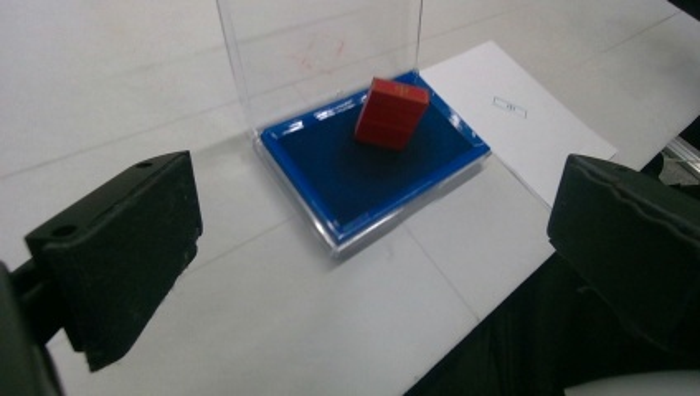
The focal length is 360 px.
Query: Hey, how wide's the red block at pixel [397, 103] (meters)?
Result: Approximately 0.033 m.
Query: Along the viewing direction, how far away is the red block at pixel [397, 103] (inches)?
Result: Approximately 7.8 in.
